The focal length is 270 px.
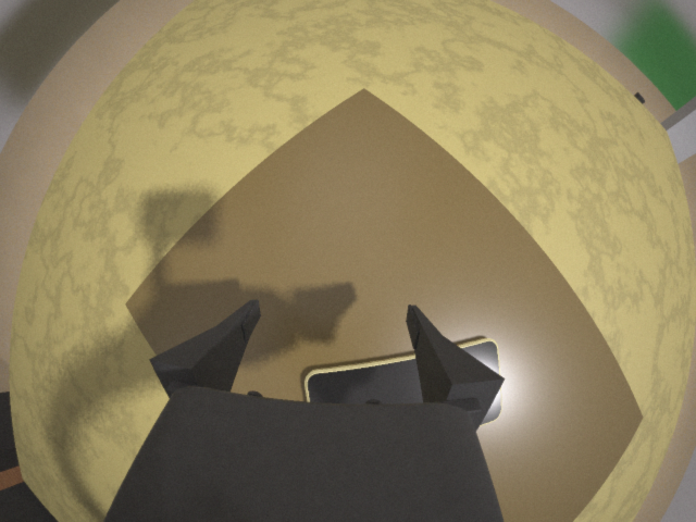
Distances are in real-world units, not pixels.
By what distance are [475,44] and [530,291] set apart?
0.322m

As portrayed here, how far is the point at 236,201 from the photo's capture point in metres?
0.202

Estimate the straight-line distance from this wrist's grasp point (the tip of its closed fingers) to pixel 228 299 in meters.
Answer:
0.091

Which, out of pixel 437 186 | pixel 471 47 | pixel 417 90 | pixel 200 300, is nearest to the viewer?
pixel 200 300

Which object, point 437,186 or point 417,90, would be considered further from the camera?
point 417,90

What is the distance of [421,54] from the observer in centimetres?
24.5

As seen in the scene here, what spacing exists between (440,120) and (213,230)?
22.2 cm

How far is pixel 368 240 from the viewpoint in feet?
0.650

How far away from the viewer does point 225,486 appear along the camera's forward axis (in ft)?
0.129

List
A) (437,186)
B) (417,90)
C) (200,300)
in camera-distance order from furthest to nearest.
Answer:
1. (417,90)
2. (437,186)
3. (200,300)

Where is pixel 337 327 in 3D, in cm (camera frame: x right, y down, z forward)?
(-0.7, 4.6, 18.6)

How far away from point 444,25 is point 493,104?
161 millimetres

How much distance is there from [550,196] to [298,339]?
26.4 cm

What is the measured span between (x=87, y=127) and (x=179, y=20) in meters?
0.235

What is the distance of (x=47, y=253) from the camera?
0.617 ft

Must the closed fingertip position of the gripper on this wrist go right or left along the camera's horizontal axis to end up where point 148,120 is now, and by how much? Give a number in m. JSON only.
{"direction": "left", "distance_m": 0.214}

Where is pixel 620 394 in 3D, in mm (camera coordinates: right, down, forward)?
(309, 151, 173)

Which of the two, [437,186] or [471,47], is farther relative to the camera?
[471,47]

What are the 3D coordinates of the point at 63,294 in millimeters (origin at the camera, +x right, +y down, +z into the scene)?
(-307, 36, 181)

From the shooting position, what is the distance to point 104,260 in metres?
0.190

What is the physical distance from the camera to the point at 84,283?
185mm

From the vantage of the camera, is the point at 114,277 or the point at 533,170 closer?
the point at 114,277

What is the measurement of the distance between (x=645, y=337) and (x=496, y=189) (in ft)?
0.953

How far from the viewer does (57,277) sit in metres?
0.184

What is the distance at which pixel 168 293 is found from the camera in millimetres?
186

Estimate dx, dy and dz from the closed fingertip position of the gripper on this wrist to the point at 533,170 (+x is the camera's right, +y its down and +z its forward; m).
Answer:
(0.192, -0.116, 0.076)
